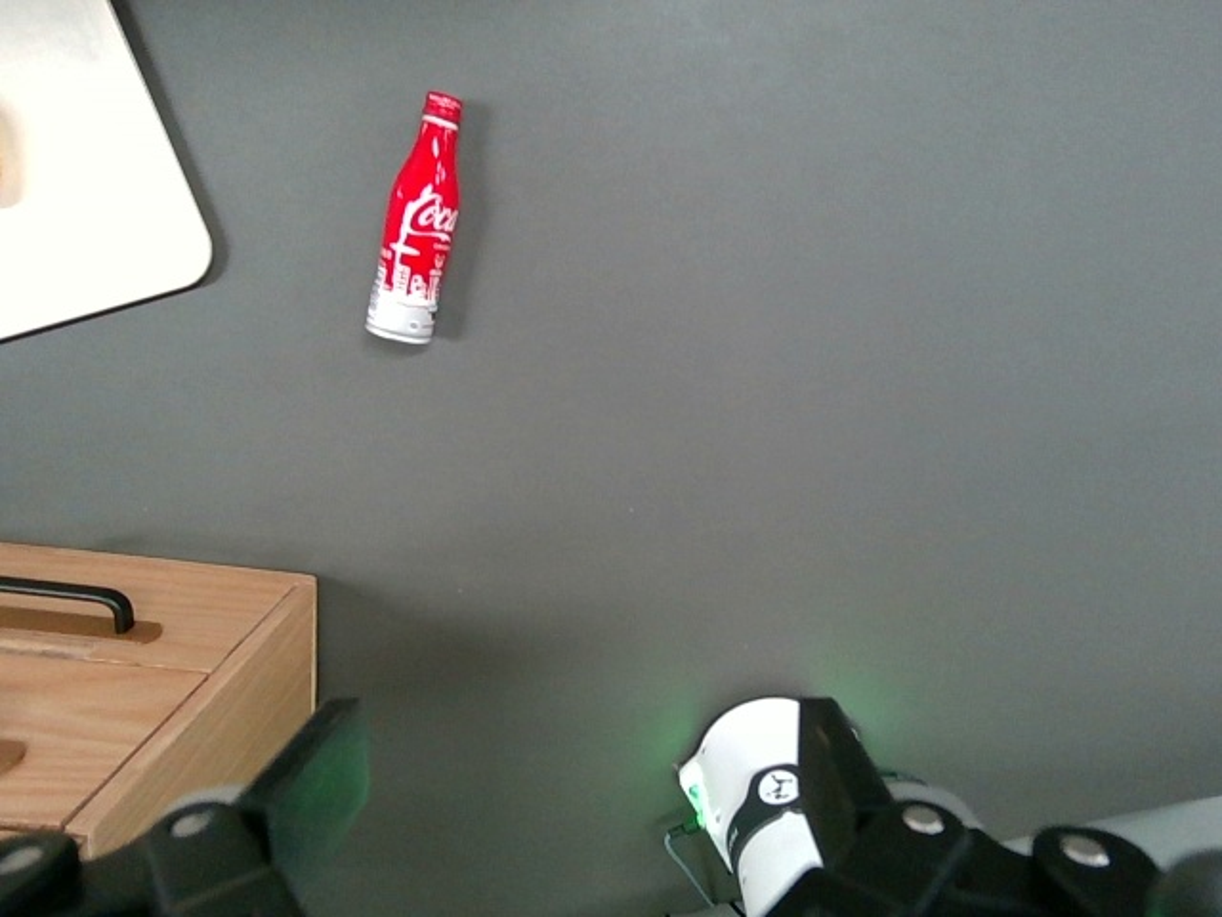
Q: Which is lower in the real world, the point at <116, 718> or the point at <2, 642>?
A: the point at <2, 642>
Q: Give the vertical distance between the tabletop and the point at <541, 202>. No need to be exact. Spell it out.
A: zero centimetres
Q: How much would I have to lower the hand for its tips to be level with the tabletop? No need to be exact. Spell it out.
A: fifty centimetres
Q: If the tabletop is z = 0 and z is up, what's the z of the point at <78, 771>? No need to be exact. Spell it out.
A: twenty-nine centimetres
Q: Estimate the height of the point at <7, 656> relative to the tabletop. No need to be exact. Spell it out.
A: nineteen centimetres
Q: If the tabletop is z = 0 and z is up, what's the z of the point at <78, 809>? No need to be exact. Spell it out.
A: thirty-one centimetres
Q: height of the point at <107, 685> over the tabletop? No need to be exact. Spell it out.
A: twenty-one centimetres
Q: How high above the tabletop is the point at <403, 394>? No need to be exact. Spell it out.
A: zero centimetres
